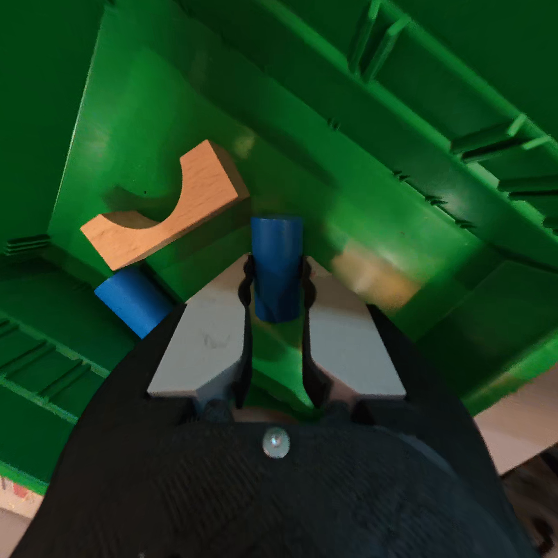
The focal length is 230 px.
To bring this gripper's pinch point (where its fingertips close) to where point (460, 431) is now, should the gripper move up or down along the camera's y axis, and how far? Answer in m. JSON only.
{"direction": "down", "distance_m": 0.051}

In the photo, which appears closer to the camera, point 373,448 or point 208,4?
point 373,448

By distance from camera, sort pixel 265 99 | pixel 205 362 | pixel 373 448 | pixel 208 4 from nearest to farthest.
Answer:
pixel 373 448, pixel 205 362, pixel 208 4, pixel 265 99

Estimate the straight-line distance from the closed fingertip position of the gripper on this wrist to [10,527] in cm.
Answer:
58.2

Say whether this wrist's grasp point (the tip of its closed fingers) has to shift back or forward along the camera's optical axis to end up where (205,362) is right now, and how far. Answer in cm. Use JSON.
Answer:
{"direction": "back", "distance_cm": 8.2}

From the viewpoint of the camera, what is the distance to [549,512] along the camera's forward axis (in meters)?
1.294

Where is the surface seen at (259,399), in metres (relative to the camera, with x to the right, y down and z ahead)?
(-0.016, 0.096, 0.186)

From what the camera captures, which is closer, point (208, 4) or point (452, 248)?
point (208, 4)

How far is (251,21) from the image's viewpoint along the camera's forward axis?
0.092 metres

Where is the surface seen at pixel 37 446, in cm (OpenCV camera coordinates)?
(-11.0, 7.6, 10.6)

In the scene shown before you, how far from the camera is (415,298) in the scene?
0.156 meters

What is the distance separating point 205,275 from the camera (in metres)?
0.167

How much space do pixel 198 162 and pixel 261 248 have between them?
0.051 meters

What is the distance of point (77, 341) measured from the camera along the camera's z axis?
0.146 metres

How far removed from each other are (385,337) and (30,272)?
0.737 feet

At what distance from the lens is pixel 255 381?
7.64 inches

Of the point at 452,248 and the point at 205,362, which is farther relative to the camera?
the point at 452,248

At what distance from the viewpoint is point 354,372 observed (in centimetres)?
6.8

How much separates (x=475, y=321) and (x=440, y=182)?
8.6 centimetres

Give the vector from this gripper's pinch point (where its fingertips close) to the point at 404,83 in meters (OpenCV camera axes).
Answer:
(0.039, -0.046, -0.080)

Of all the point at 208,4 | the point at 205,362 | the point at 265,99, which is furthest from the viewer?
the point at 265,99

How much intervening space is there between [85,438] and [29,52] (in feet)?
0.544

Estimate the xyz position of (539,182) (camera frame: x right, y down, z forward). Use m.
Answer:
(0.081, -0.030, 0.072)

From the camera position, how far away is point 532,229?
0.096 metres

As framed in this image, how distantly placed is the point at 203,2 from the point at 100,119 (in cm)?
8.6

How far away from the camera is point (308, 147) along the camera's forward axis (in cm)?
13.3

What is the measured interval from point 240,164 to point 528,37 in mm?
120
